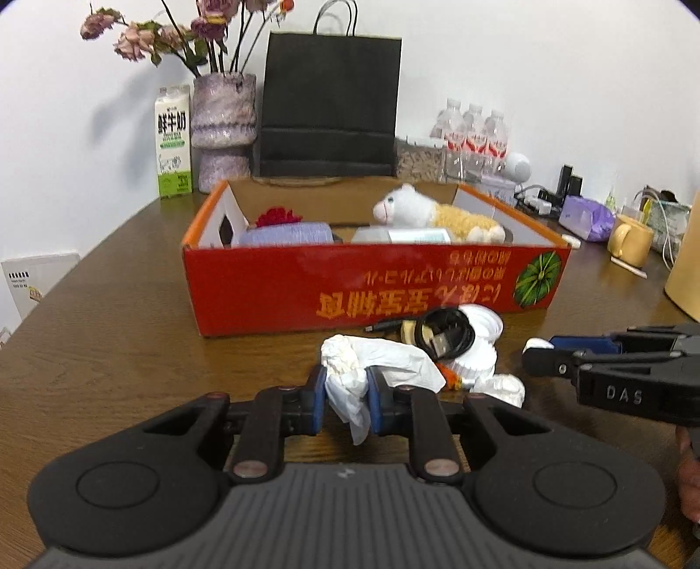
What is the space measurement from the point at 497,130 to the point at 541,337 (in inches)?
24.90

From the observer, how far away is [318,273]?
8.34 inches

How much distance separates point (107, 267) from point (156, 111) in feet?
1.254

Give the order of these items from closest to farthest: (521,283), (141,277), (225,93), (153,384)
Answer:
(153,384) < (521,283) < (141,277) < (225,93)

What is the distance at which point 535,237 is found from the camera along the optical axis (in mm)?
306

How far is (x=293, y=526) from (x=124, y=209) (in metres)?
0.878

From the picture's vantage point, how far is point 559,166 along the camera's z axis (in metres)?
0.756

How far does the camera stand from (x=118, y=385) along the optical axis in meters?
0.173

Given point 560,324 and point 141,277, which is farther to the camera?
point 141,277

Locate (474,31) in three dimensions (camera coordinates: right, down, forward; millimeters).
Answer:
(306, -631, 555)

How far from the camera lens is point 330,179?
0.408m

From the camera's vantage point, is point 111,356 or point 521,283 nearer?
point 111,356

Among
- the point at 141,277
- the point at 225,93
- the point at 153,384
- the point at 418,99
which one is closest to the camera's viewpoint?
the point at 153,384

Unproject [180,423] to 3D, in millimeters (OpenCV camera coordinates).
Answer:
(-46, 36, 77)

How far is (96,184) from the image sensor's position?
2.040ft

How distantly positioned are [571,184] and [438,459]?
3.230ft

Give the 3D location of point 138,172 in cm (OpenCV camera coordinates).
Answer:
(-50.6, -29.1, 63.5)

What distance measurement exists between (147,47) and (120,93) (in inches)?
10.69

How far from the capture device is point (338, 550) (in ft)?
0.125

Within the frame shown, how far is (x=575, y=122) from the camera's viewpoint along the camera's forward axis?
687 mm

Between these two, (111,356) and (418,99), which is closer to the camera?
(111,356)

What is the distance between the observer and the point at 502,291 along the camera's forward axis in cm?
26.2

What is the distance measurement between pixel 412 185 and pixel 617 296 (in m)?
0.337
